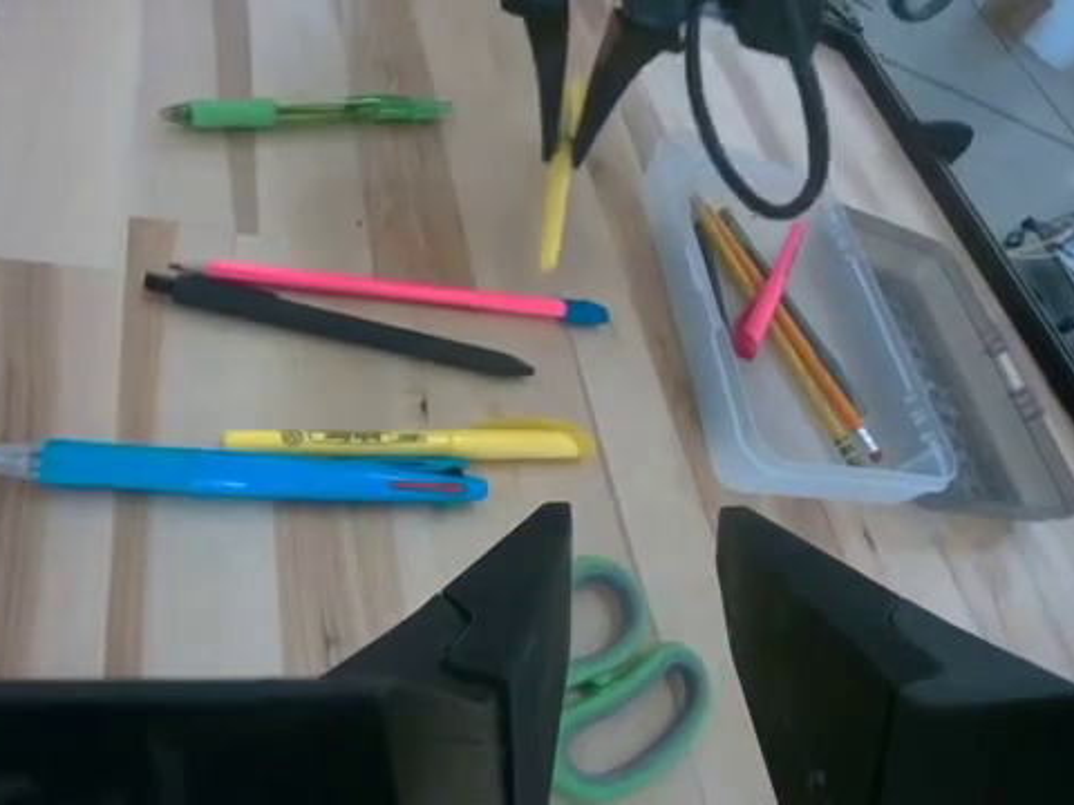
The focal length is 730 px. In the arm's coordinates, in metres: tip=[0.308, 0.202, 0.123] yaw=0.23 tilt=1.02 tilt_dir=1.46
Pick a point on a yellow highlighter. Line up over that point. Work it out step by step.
Yellow highlighter: at (511, 439)
Where the gripper would land: (384, 700)
Error right in the picture ~ 0.033 m
Error up in the picture ~ 0.096 m
Picture right, in the arm's axes = (cos(yaw), sin(yaw)) = (cos(0.23), sin(0.23)) = (0.974, 0.228)
Picture up, in the arm's axes = (-sin(yaw), cos(yaw)) = (-0.228, 0.974)
Move = error right * picture right + error up * picture up = 0.033 * (0.974, 0.228) + 0.096 * (-0.228, 0.974) = (0.010, 0.101) m
Goal = tip + move = (0.308, 0.202) + (0.010, 0.101) = (0.318, 0.303) m
Distance to move = sqrt(0.010**2 + 0.101**2) = 0.101 m
Lined up before the move (within 0.02 m)? 0.101 >= 0.02, so no
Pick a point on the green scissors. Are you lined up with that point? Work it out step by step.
Green scissors: at (614, 674)
Where the gripper would land: (384, 700)
Error right in the picture ~ 0.077 m
Error up in the picture ~ 0.016 m
Picture right, in the arm's axes = (cos(yaw), sin(yaw)) = (cos(0.23), sin(0.23)) = (0.974, 0.228)
Picture up, in the arm's axes = (-sin(yaw), cos(yaw)) = (-0.228, 0.974)
Move = error right * picture right + error up * picture up = 0.077 * (0.974, 0.228) + 0.016 * (-0.228, 0.974) = (0.071, 0.033) m
Goal = tip + move = (0.308, 0.202) + (0.071, 0.033) = (0.379, 0.235) m
Distance to move = sqrt(0.071**2 + 0.033**2) = 0.078 m
Lined up (within 0.02 m)? 0.078 >= 0.02, so no
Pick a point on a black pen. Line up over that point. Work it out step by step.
Black pen: at (198, 291)
Where the gripper would land: (384, 700)
Error right in the picture ~ -0.085 m
Error up in the picture ~ 0.125 m
Picture right, in the arm's axes = (cos(yaw), sin(yaw)) = (cos(0.23), sin(0.23)) = (0.974, 0.228)
Picture up, in the arm's axes = (-sin(yaw), cos(yaw)) = (-0.228, 0.974)
Move = error right * picture right + error up * picture up = -0.085 * (0.974, 0.228) + 0.125 * (-0.228, 0.974) = (-0.111, 0.102) m
Goal = tip + move = (0.308, 0.202) + (-0.111, 0.102) = (0.197, 0.304) m
Distance to move = sqrt((-0.111)**2 + 0.102**2) = 0.151 m
Lined up before the move (within 0.02 m)? 0.151 >= 0.02, so no
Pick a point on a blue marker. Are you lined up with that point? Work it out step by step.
Blue marker: at (81, 466)
Where the gripper would land: (384, 700)
Error right in the picture ~ -0.096 m
Error up in the picture ~ 0.051 m
Picture right, in the arm's axes = (cos(yaw), sin(yaw)) = (cos(0.23), sin(0.23)) = (0.974, 0.228)
Picture up, in the arm's axes = (-sin(yaw), cos(yaw)) = (-0.228, 0.974)
Move = error right * picture right + error up * picture up = -0.096 * (0.974, 0.228) + 0.051 * (-0.228, 0.974) = (-0.105, 0.028) m
Goal = tip + move = (0.308, 0.202) + (-0.105, 0.028) = (0.203, 0.230) m
Distance to move = sqrt((-0.105)**2 + 0.028**2) = 0.109 m
Lined up (within 0.02 m)? 0.109 >= 0.02, so no
